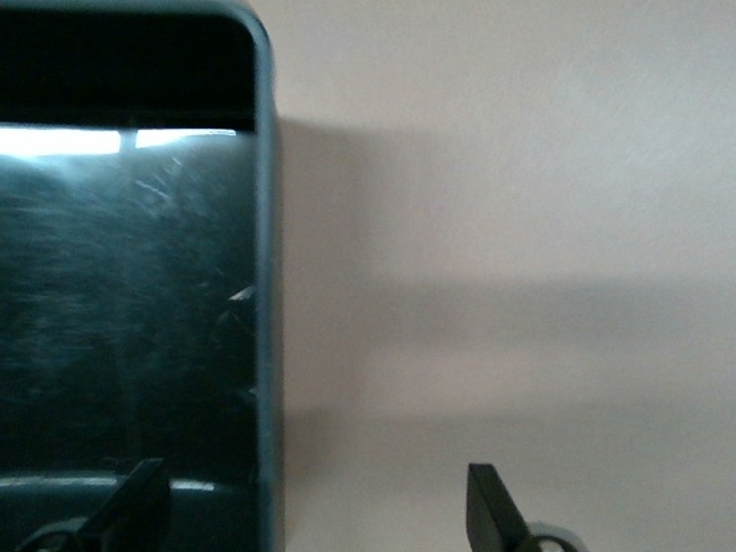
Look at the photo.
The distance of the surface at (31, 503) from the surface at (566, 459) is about 10.3 inches.
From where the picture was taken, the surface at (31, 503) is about 9.4 inches away.
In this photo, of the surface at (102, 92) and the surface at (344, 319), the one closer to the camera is the surface at (102, 92).
